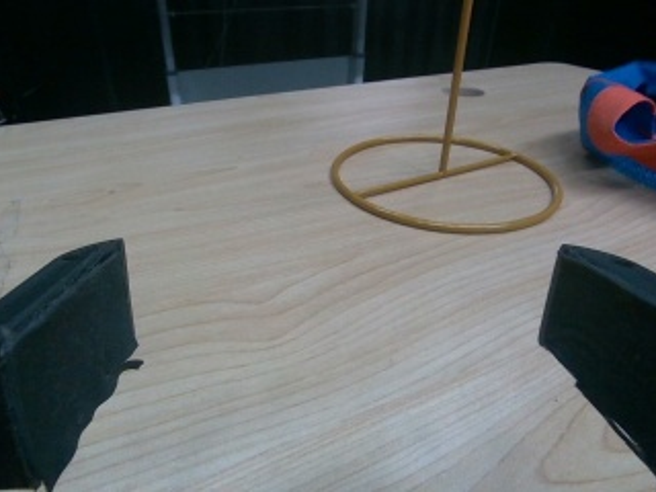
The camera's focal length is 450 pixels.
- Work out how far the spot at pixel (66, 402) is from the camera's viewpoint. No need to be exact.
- Along the camera's viewing axis, the spot at pixel (66, 402) is 7 cm out.
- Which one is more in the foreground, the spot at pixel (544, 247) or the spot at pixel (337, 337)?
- Of the spot at pixel (544, 247) and the spot at pixel (337, 337), the camera is closer to the spot at pixel (337, 337).
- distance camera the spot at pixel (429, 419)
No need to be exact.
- Relative to the camera, the spot at pixel (429, 419) sits at a depth of 16 cm.
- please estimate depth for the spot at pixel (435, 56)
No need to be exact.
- Seen from the camera, the spot at pixel (435, 56) lies at a depth of 245 cm.
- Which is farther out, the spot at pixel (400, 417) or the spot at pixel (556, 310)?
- Checking the spot at pixel (400, 417) against the spot at pixel (556, 310), the farther from the camera turns out to be the spot at pixel (400, 417).
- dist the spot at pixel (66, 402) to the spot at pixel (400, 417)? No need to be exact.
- In the real scene, the spot at pixel (66, 402) and the spot at pixel (400, 417) are separated by 12 cm, point to point.
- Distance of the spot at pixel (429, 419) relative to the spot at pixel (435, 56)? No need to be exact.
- Straight-line distance, the spot at pixel (435, 56) to the spot at pixel (429, 419): 260 cm.
